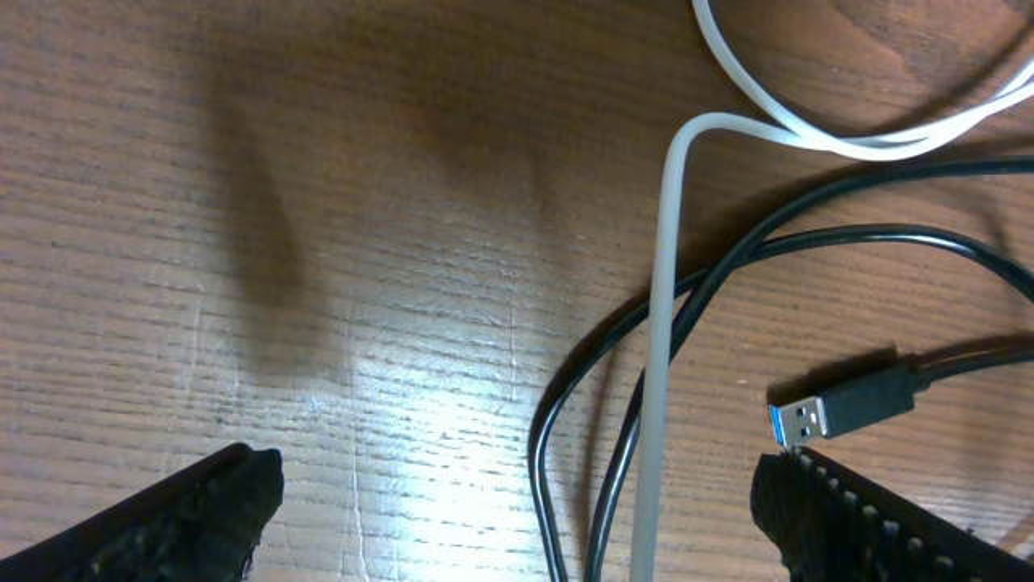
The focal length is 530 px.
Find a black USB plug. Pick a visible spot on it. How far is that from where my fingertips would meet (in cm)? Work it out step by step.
Where the fingertips would meet: at (515, 477), depth ≈ 9.5 cm
Black USB plug: at (874, 396), depth ≈ 14.1 cm
Forward = object depth - fingertip depth = 14.1 - 9.5 = 4.6 cm
Right of the fingertips ≈ 9.7 cm
Down from the fingertips ≈ -0.5 cm
Distance = sqrt(forward^2 + right^2 + down^2) = sqrt(4.6^2 + 9.7^2 + (-0.5)^2) = 10.7 cm
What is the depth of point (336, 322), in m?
0.123
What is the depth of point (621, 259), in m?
0.128
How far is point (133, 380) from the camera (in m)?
0.120
